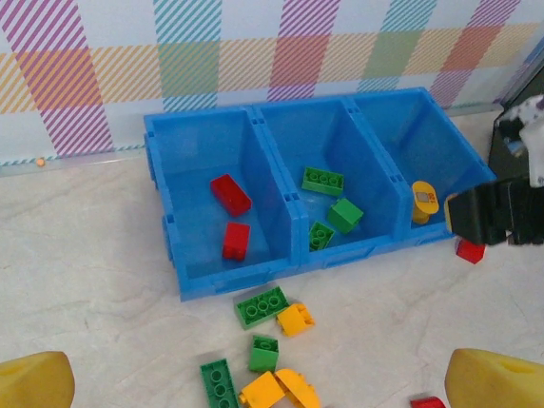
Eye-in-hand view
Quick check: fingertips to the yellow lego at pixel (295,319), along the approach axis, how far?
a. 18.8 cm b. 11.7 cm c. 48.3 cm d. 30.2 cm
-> d. 30.2 cm
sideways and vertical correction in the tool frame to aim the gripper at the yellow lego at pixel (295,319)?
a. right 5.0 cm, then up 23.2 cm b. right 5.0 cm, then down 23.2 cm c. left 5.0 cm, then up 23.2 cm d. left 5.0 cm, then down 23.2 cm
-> b. right 5.0 cm, then down 23.2 cm
